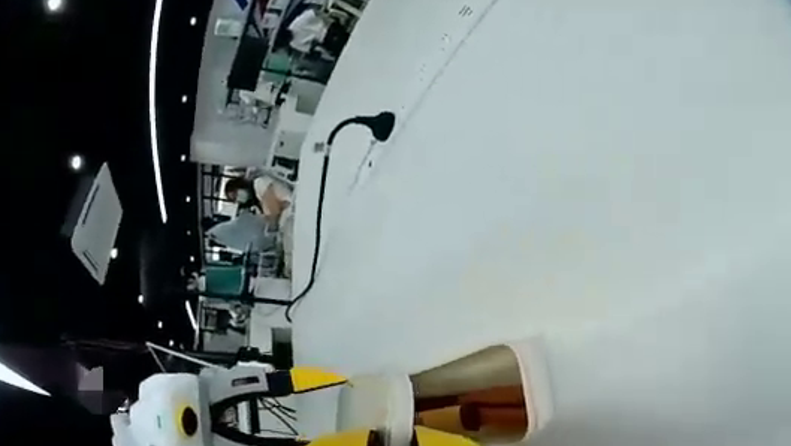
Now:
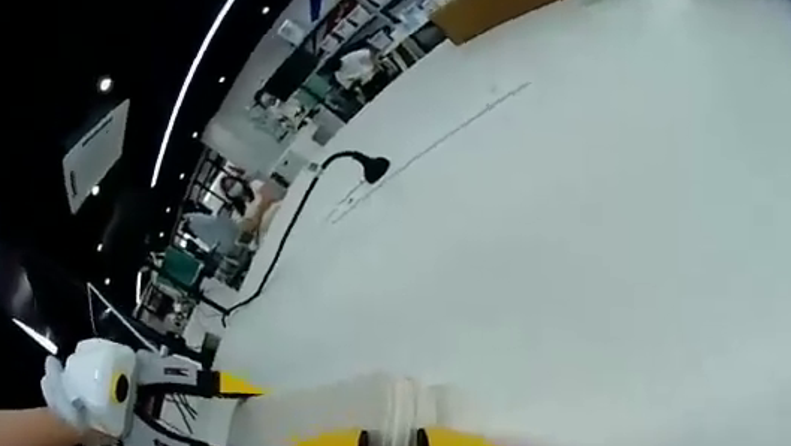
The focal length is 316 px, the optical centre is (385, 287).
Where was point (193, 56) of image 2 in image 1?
[147, 89]
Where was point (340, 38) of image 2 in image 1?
[278, 11]
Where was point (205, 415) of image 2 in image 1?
[308, 409]
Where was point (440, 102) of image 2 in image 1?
[414, 36]
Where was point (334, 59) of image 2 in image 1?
[281, 31]
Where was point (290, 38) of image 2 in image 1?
[230, 33]
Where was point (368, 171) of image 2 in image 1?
[376, 130]
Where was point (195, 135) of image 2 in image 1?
[183, 158]
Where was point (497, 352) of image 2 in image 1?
[578, 287]
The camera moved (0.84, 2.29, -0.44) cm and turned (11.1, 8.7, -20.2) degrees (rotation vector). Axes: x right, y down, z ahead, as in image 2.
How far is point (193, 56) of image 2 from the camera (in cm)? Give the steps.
Same point in image 1: (147, 89)
Lens distortion: too large to triangulate
Depth by eye ≈ 312.0 cm
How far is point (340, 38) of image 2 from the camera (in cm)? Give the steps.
Same point in image 1: (278, 11)
Lens distortion: too large to triangulate
Depth by eye ≈ 426.9 cm
